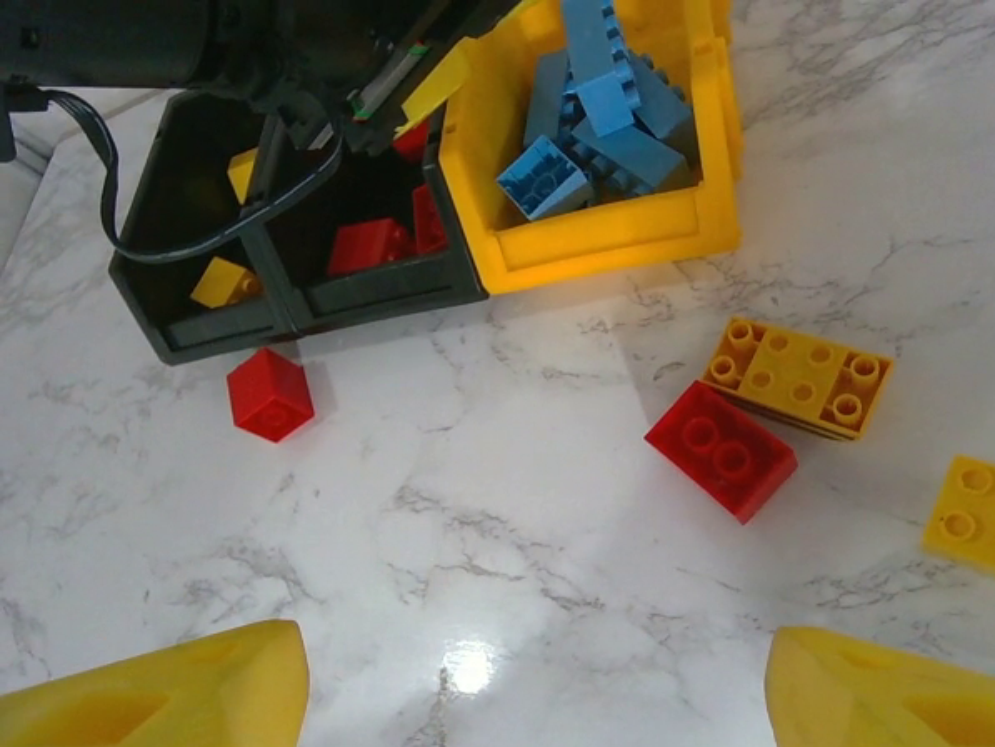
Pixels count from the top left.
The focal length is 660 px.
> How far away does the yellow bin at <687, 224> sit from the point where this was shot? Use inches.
I'd estimate 10.8 inches.
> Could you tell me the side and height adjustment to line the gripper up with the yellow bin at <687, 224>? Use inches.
2.4 inches to the right and 1.0 inches up to line up with the yellow bin at <687, 224>.
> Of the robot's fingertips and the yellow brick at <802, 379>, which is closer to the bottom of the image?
The robot's fingertips are nearer the bottom of the image than the yellow brick at <802, 379>.
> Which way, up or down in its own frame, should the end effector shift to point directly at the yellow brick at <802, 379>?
In the end effector's frame, the vertical direction toward the yellow brick at <802, 379> is down.
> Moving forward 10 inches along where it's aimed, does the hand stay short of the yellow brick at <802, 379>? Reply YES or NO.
NO
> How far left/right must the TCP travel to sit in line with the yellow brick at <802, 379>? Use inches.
It comes to 3.9 inches to the right.
